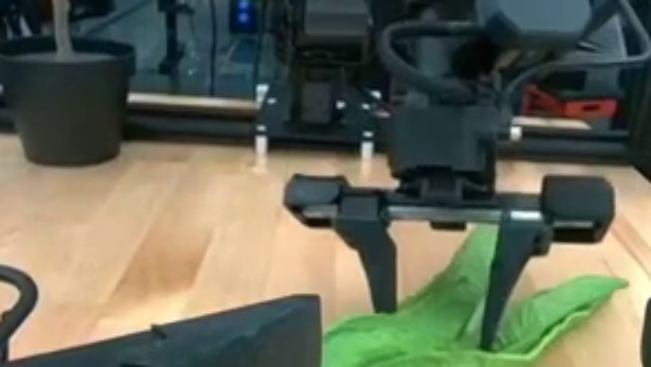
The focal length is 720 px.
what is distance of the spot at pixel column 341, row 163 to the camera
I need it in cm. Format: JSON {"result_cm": 83.5}
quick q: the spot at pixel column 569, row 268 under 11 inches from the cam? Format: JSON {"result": false}
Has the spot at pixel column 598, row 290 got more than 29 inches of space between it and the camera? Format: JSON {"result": false}
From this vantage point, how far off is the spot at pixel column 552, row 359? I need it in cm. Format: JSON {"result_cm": 46.3}
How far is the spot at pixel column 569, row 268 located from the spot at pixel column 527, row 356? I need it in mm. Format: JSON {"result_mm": 188}
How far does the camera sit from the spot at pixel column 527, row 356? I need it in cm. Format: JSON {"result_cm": 43.7}
